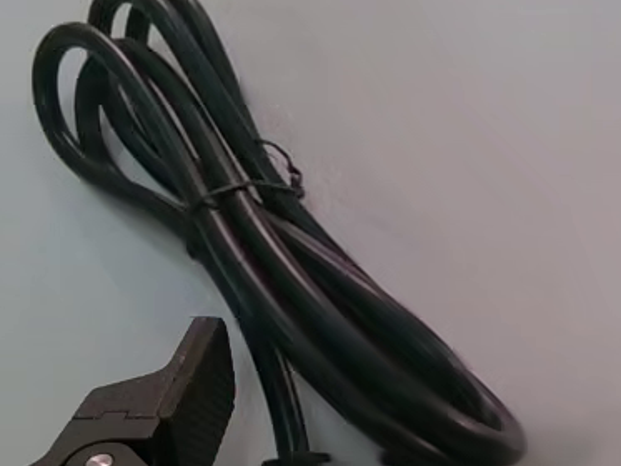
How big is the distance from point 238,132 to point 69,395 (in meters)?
0.08

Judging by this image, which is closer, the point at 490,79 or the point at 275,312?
the point at 275,312

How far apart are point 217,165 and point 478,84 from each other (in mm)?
79

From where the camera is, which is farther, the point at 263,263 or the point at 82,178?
the point at 82,178

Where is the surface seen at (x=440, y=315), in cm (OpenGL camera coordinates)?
(3.2, -2.0, -17.3)

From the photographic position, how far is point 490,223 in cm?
18.0

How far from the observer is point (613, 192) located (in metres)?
0.18

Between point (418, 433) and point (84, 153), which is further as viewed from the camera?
point (84, 153)

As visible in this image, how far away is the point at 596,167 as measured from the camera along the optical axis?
0.592 ft

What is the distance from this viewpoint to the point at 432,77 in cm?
20.1

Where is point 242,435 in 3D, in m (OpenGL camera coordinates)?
(-0.016, -0.049, -0.177)

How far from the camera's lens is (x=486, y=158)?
18.8cm

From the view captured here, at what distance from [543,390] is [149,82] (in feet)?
0.38

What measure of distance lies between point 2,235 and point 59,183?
0.78 inches

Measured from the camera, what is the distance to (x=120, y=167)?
0.20 m

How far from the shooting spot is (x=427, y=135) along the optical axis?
0.636 feet

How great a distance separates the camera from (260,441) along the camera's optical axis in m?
0.17

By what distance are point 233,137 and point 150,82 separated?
0.02 meters

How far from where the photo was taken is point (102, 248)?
0.20 m

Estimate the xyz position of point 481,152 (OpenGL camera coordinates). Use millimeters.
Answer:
(45, 21, -189)

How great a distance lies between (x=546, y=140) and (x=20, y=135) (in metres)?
0.15
